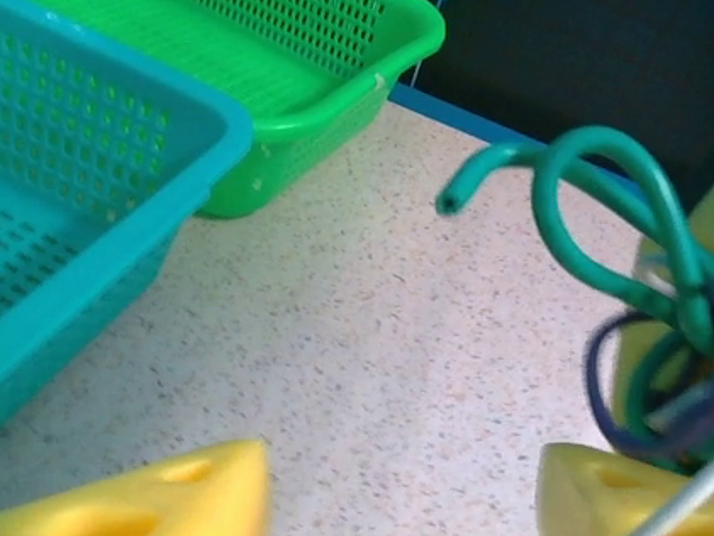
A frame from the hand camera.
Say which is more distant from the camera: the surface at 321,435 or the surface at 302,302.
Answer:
Of the surface at 321,435 and the surface at 302,302, the more remote from the camera is the surface at 302,302.
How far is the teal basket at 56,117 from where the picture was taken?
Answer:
The camera is separated from the teal basket at 56,117 by 353 mm.
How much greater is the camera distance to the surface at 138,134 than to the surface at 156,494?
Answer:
Subtracting the depth of the surface at 156,494 from that of the surface at 138,134 gives 260 mm.
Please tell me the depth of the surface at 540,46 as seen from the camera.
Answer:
The distance from the camera to the surface at 540,46 is 552 mm.
